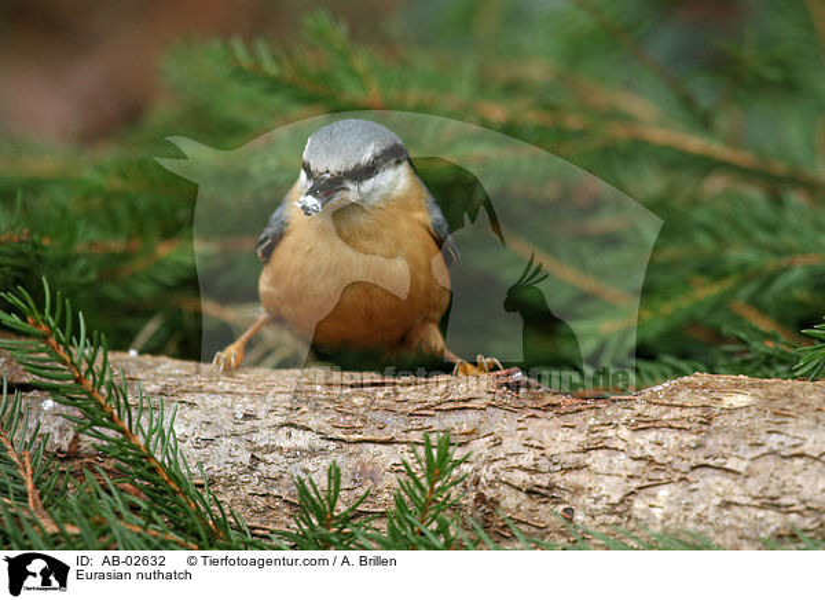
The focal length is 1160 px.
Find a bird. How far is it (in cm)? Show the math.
Position in the image: (356, 251)
Edges: (351, 119), (362, 347)
Span in pixels = √((362 − 351)² + (347 − 119)²) = 228 px
Actual span ≈ 6.4 cm
Distance = focal length × actual span / span in pixels = 1160 × 6.4 / 228 = 32.6 cm
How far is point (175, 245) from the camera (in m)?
0.394
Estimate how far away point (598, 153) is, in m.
0.424
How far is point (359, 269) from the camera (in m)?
0.324
